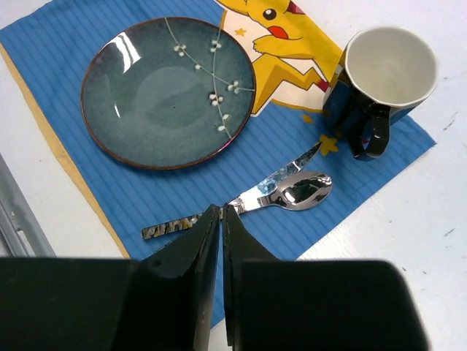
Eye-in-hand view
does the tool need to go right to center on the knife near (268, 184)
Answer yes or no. Yes
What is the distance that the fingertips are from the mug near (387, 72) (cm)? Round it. Something like 22 centimetres.
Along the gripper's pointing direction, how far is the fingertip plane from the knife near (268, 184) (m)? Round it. 0.12 metres ahead.
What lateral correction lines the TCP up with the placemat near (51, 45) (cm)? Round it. 25 centimetres left.
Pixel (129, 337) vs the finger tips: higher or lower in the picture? Pixel (129, 337) is lower in the picture.
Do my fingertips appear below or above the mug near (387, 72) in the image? The fingertips appear below the mug near (387, 72) in the image.
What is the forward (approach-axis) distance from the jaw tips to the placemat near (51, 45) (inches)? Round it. Something like 12 inches.
